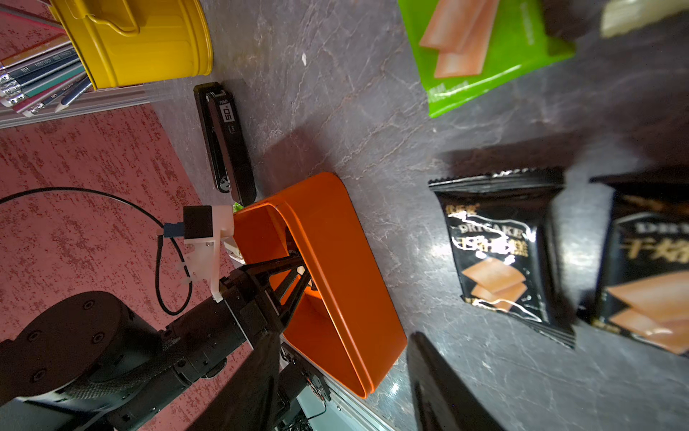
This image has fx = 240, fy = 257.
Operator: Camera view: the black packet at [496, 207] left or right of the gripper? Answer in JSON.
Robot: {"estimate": "right"}
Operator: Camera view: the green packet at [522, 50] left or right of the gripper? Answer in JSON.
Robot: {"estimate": "right"}
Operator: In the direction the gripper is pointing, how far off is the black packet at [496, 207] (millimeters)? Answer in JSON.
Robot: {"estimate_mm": 38}
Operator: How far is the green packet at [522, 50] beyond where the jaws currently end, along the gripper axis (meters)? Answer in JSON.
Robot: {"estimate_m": 0.035}
